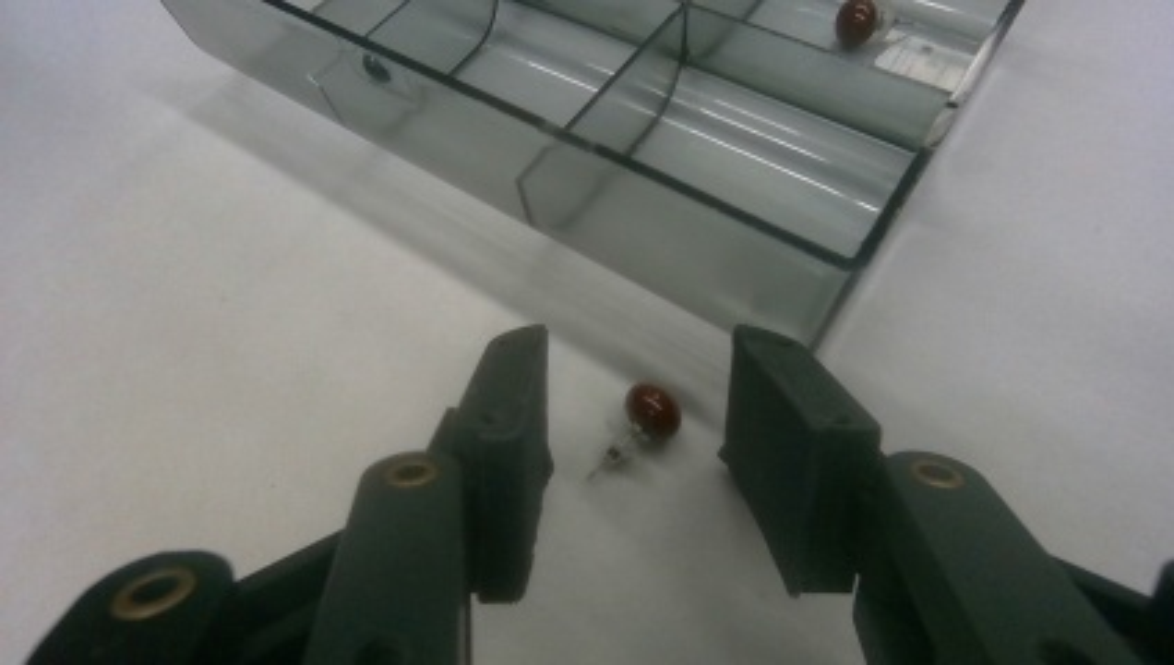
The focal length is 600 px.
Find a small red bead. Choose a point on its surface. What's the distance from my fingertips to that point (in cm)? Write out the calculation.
Where the fingertips would meet: pixel (633, 378), depth ≈ 11.2 cm
Small red bead: pixel (649, 405), depth ≈ 11.3 cm
Ahead = object depth - fingertip depth = 11.3 - 11.2 = 0.1 cm
Right of the fingertips ≈ 0.3 cm
Down from the fingertips ≈ 0.5 cm
Distance = √(ahead² + right² + down²) = √(0.1² + 0.3² + 0.5²) = 0.6 cm
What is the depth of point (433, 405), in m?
0.124
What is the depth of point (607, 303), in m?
0.131
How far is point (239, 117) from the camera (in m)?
0.168
